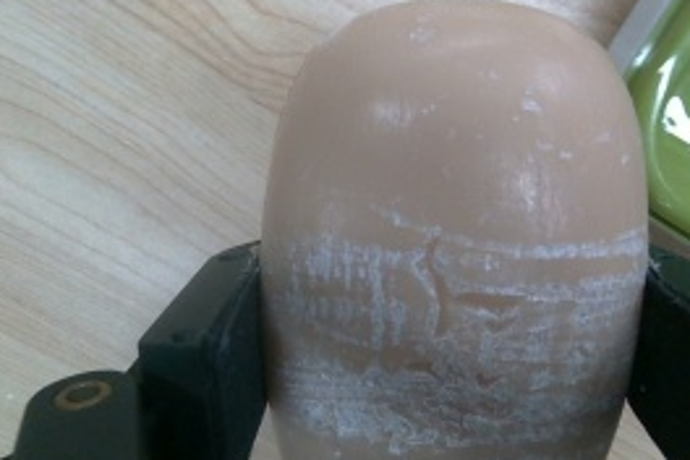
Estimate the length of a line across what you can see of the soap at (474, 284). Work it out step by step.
Real size: about 5.3 cm
Edges: (262, 284), (641, 284)
Apparent size = 641 - 262 = 379 px
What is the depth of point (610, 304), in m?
0.075
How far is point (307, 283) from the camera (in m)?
0.074
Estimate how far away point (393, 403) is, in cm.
7.4
